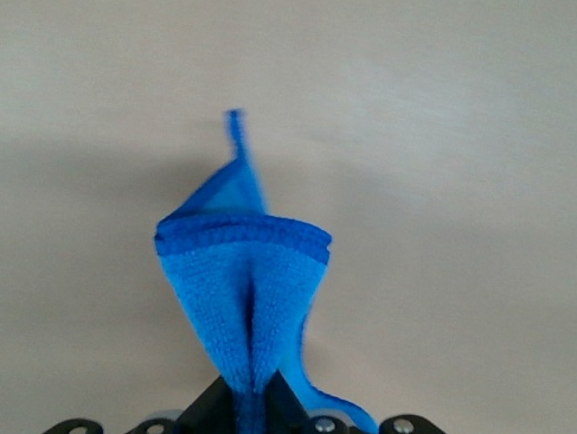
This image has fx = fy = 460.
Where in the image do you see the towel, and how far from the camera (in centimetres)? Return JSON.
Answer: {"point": [243, 275], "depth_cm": 14.1}
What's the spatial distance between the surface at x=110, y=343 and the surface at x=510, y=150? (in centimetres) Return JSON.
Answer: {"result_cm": 32.7}
